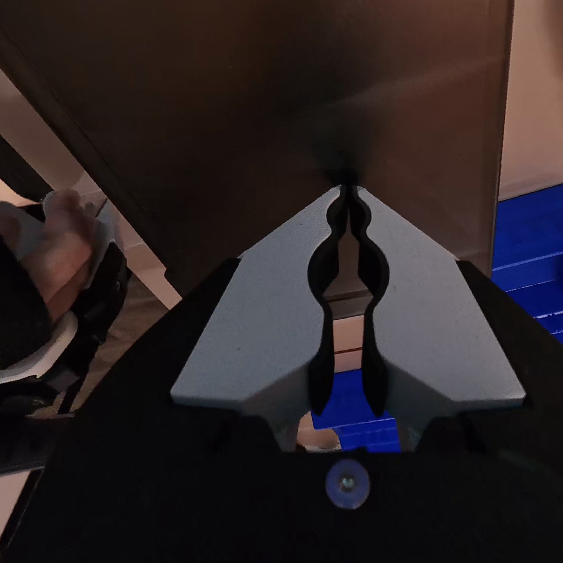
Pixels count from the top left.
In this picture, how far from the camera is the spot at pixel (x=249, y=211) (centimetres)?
Somewhere near 16.0 centimetres.
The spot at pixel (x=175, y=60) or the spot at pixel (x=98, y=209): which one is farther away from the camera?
That's the spot at pixel (x=98, y=209).
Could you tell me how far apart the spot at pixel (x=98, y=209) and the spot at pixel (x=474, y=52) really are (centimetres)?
Roughly 27.7 centimetres in a straight line.
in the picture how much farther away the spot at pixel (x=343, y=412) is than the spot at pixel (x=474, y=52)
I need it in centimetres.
About 59.5 centimetres further away.
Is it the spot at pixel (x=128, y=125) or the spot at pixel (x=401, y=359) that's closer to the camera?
The spot at pixel (x=401, y=359) is closest.
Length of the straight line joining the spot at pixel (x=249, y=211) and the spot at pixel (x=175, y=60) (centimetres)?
That's roughly 6.3 centimetres.
